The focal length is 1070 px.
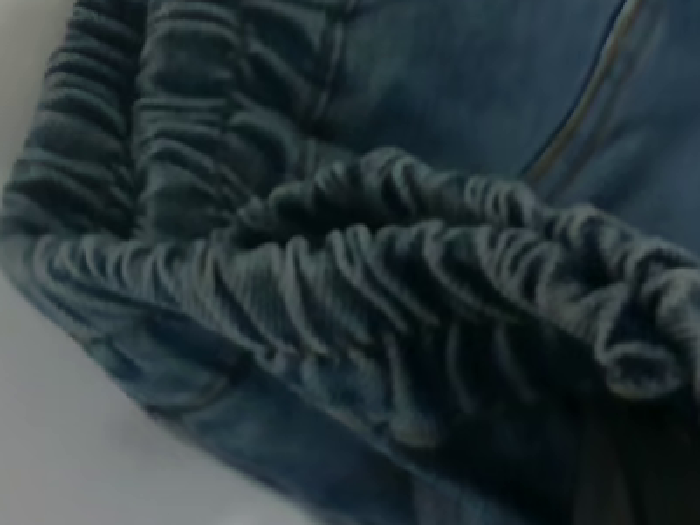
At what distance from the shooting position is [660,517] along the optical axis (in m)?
0.10

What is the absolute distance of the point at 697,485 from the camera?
107 mm

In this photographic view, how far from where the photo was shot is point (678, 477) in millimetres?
108

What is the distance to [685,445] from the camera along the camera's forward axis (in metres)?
0.12

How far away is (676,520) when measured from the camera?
0.10m

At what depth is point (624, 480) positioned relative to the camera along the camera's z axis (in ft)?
0.36

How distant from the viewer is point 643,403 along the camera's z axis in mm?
121
